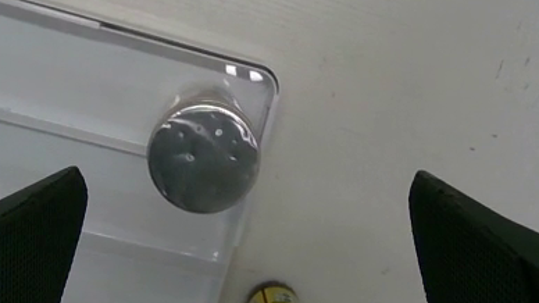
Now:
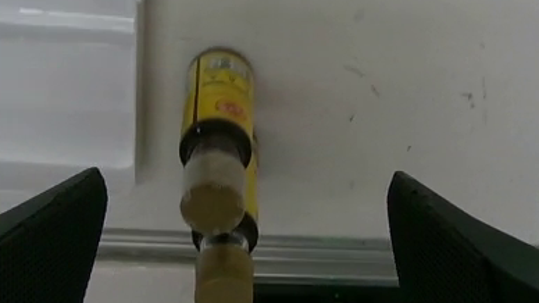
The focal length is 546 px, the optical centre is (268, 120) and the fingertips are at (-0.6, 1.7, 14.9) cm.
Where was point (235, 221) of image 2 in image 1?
out of view
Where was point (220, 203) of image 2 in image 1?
out of view
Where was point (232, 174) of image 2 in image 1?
out of view
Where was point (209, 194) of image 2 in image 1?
out of view
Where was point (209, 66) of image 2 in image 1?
[275, 299]
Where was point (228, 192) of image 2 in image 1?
out of view
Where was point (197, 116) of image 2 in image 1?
out of view
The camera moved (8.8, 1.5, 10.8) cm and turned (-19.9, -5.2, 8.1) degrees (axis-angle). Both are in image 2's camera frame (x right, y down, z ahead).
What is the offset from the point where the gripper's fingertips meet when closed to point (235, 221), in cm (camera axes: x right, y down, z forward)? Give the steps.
Match in image 1: out of view, so can't triangulate
Depth by eye ≈ 23.6 cm
Right of the camera = (x - centre x) * depth / focal length = (235 - 268) * 23.6 / 546 = -1.4 cm
Down from the camera = (y - centre y) * depth / focal length = (221 - 120) * 23.6 / 546 = 4.4 cm
Offset = (right, down, depth) - fingertips = (-1.4, 4.4, 23.6) - (-0.6, 1.7, 14.9) = (-0.8, 2.7, 8.7) cm
Would the fingertips close on that exact spot? no
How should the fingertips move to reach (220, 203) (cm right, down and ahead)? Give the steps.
Match in image 1: out of view, so can't triangulate
Depth by eye ≈ 23.1 cm
Right of the camera = (x - centre x) * depth / focal length = (220 - 268) * 23.1 / 546 = -2.0 cm
Down from the camera = (y - centre y) * depth / focal length = (203 - 120) * 23.1 / 546 = 3.5 cm
Offset = (right, down, depth) - fingertips = (-2.0, 3.5, 23.1) - (-0.6, 1.7, 14.9) = (-1.4, 1.8, 8.2) cm
Would the fingertips close on that exact spot? no
